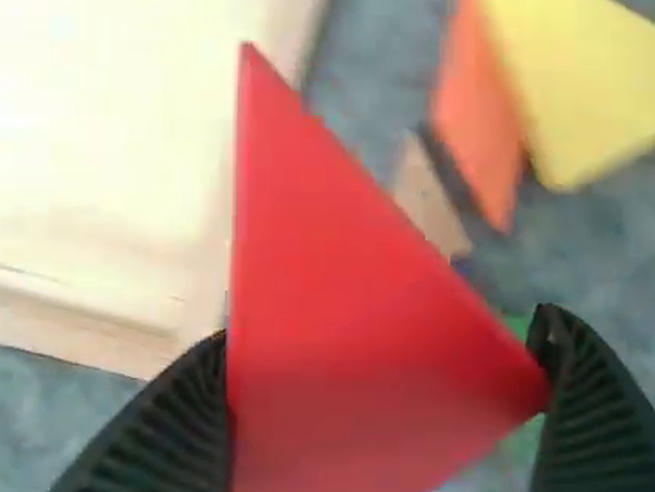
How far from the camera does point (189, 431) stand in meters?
0.096

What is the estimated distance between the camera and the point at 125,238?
181 mm

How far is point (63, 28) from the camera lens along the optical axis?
16.7 centimetres

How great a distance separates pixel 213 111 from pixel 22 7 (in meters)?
0.048

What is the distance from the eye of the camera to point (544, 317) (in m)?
0.124

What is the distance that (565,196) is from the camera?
0.193 metres

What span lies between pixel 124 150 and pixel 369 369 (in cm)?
9.7

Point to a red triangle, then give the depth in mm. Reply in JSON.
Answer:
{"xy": [330, 311], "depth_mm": 104}

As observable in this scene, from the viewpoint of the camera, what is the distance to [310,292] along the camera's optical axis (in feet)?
0.334

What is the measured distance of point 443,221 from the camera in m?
0.186

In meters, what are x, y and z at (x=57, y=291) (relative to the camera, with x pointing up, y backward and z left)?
(-0.011, -0.180, 0.066)

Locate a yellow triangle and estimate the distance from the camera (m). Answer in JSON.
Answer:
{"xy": [586, 75], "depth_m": 0.175}

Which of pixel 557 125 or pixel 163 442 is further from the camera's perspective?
pixel 557 125

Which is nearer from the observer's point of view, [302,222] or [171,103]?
[302,222]

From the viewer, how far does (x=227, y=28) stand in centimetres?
17.2

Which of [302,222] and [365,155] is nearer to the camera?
[302,222]

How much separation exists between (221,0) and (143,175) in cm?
4.7

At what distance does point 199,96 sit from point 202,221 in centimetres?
3.1

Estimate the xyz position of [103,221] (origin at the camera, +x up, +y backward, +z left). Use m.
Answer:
(0.006, -0.179, 0.055)
